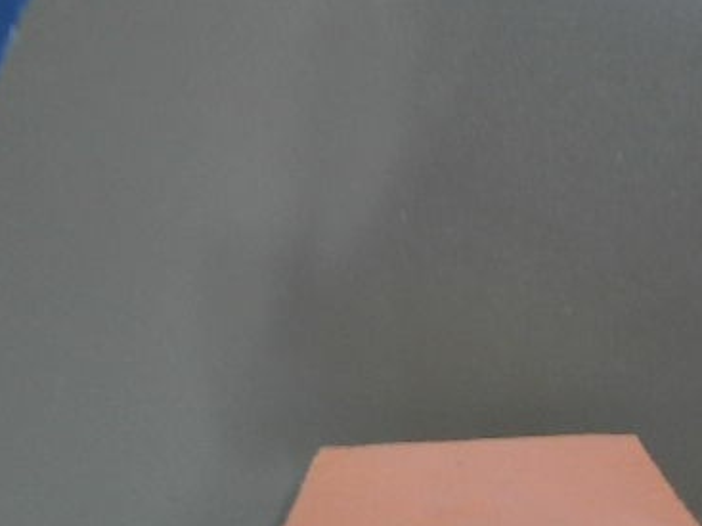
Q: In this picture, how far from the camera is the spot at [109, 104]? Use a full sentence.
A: The range from the camera to the spot at [109, 104] is 20.0 cm.
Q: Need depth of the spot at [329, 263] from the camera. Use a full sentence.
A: The z-distance from the camera to the spot at [329, 263] is 19.7 cm.
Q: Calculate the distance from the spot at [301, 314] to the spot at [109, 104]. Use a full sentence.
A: The segment joining the spot at [301, 314] and the spot at [109, 104] has a length of 6.4 cm.
